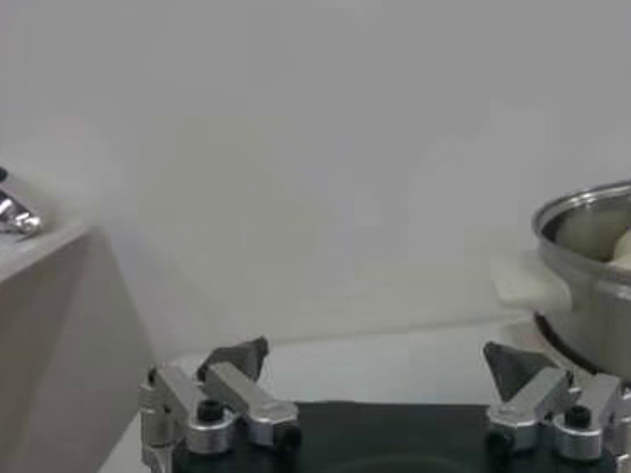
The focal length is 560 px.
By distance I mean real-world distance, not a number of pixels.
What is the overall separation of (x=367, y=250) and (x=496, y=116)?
23.7 centimetres

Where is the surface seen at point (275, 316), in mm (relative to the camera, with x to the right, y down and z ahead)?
(-52, 108, 774)

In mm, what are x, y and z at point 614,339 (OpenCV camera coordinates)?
(171, 59, 307)

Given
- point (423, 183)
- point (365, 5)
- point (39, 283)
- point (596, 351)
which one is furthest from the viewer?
point (39, 283)

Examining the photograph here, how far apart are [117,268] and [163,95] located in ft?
0.795

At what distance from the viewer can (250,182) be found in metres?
0.725

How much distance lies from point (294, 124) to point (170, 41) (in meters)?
0.180

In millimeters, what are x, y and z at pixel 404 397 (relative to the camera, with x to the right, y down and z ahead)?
(98, 175, 610)

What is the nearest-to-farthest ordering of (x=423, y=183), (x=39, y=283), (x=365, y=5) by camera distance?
(x=365, y=5), (x=423, y=183), (x=39, y=283)

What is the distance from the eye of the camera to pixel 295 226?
0.736 metres

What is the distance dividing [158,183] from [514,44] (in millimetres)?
480

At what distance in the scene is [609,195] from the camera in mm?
463

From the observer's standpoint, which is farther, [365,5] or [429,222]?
[429,222]

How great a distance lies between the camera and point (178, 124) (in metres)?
0.713

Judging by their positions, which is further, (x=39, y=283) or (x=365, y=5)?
(x=39, y=283)

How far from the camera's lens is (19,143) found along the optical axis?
738mm

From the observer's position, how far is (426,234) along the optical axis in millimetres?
723

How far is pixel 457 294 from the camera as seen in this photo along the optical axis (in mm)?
741

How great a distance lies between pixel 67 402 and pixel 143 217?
31.0 centimetres

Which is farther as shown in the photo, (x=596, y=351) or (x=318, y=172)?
(x=318, y=172)

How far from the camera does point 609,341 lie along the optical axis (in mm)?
310

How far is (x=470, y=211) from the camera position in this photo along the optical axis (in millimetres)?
709

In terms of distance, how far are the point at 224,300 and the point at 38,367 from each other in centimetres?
29.3
